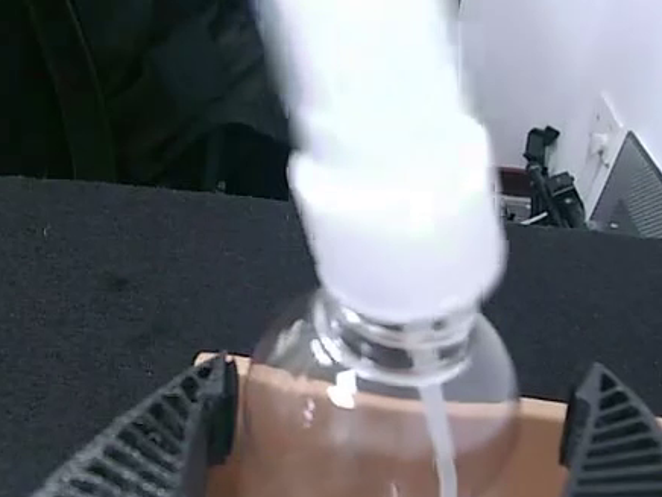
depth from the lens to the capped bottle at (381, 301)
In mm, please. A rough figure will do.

Roughly 106 mm.

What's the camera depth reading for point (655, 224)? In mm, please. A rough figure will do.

Roughly 1135 mm.

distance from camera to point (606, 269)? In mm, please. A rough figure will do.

Roughly 260 mm.

